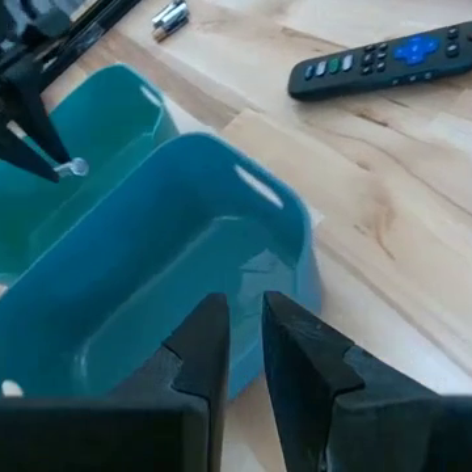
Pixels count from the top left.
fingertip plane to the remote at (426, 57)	0.227 meters.
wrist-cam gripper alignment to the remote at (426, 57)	Right by 0.146 meters; up by 0.072 meters.
